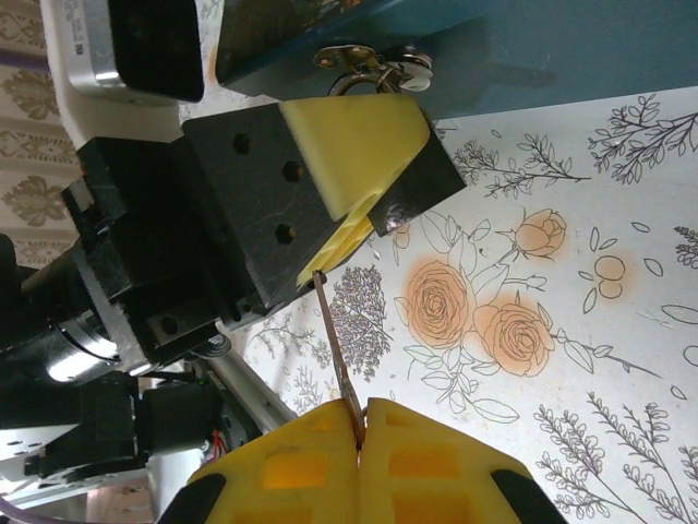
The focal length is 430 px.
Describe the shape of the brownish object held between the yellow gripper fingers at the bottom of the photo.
It is long, thin and narrow, like a slender rod.

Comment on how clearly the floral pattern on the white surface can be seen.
The floral pattern is well lit and reasonably sharp, with its outlines easy to make out.

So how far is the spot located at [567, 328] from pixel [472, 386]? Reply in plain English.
It comes to 49 mm.

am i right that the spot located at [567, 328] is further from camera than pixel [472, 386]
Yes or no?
no

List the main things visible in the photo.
The photo shows a black robot arm with a yellow gripper, another pair of yellow gripper fingers holding a thin brownish object, a blue box with a metal latch, and a white surface with a floral print.

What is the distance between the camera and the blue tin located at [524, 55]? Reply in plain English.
Somewhere near 112 mm.

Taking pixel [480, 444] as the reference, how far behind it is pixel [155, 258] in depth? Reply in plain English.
by 45 mm

